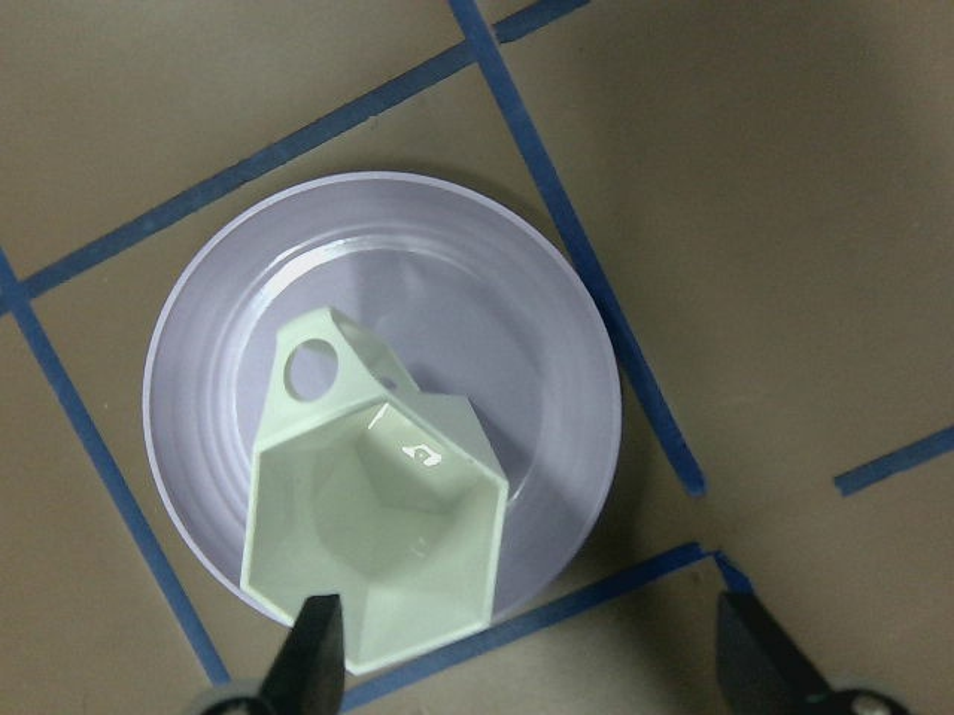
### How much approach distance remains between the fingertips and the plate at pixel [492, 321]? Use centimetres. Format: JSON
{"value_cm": 15.4}

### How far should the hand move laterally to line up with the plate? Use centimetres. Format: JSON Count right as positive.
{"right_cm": -0.7}

